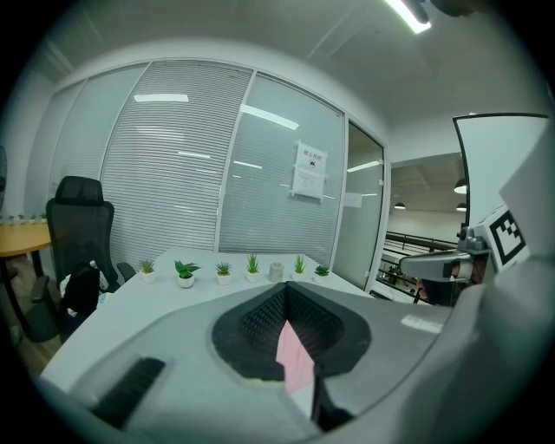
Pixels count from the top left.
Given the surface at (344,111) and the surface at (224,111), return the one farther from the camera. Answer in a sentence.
I'd go with the surface at (344,111).

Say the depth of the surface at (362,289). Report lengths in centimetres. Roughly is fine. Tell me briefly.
177 cm from the camera.

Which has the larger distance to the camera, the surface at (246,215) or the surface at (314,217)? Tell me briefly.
The surface at (314,217), by depth.

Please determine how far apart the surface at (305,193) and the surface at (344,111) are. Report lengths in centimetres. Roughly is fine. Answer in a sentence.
It comes to 121 cm.

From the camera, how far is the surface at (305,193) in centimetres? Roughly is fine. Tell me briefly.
112 cm.

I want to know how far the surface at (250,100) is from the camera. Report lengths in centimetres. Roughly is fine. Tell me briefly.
Estimated at 86 cm.

